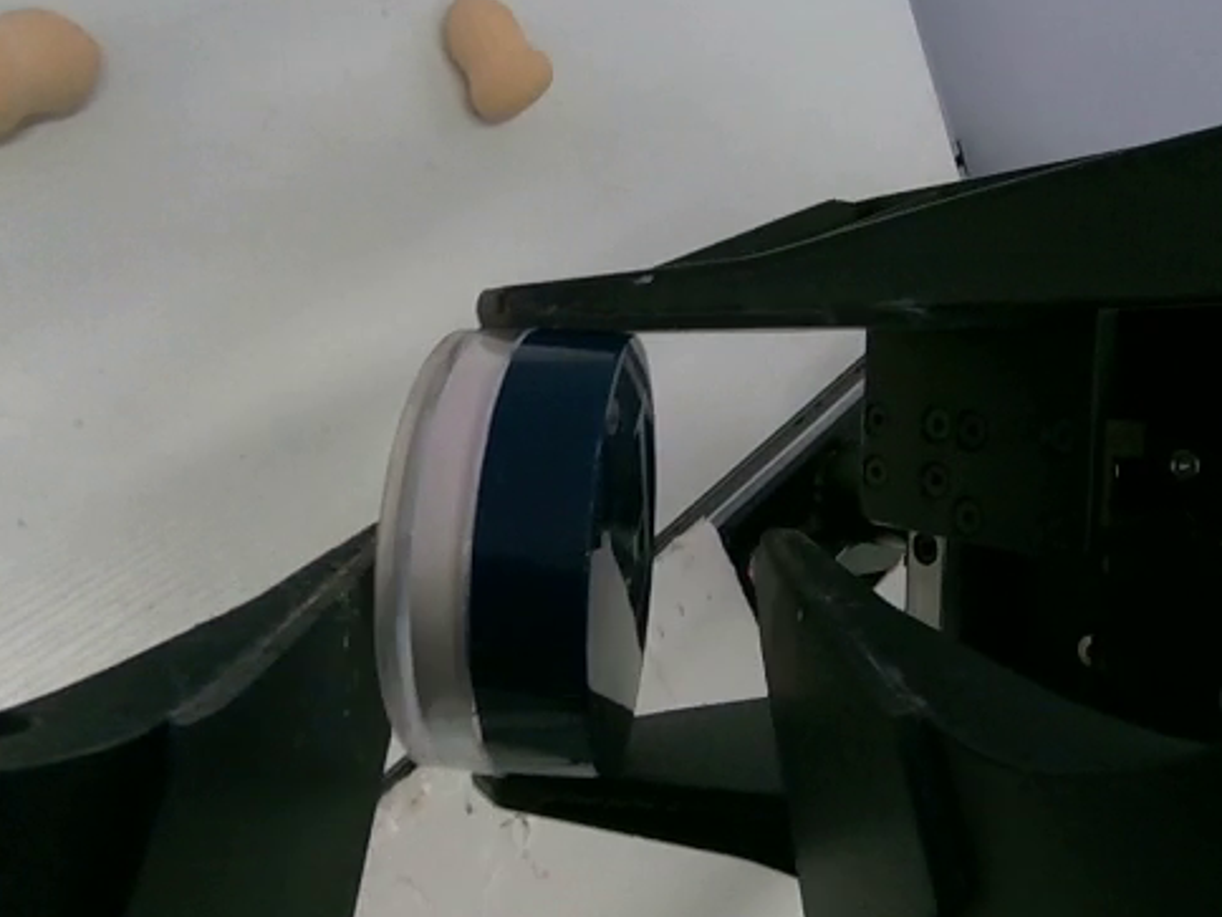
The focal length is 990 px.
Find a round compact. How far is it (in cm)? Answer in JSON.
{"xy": [518, 509], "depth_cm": 11.5}
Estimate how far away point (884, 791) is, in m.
0.080
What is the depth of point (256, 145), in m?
0.392
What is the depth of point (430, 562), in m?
0.115
